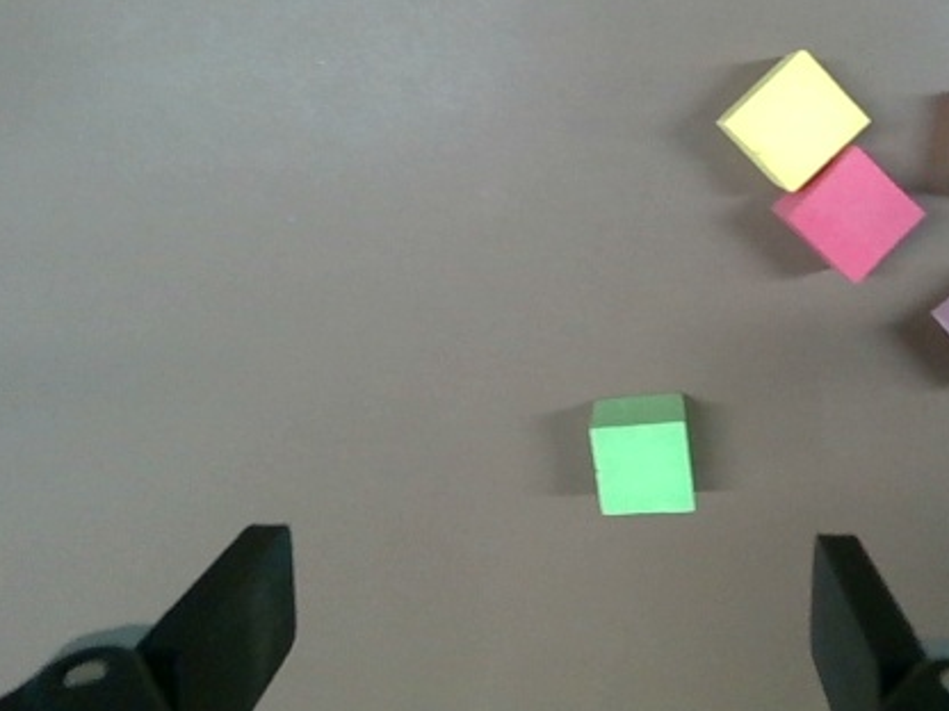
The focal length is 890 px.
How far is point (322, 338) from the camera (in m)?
0.613
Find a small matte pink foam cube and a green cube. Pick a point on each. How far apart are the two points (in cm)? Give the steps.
Small matte pink foam cube: at (854, 215), depth ~ 53.0 cm
Green cube: at (639, 431), depth ~ 55.3 cm
Gap across the image ~ 18.5 cm
Depth gap = 55.3 - 53.0 = 2.3 cm
Straight-line distance = sqrt(gap across the image**2 + depth gap**2) = sqrt(18.5**2 + 2.3**2) = 18.6 cm
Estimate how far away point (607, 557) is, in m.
0.630
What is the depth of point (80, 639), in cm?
65.4
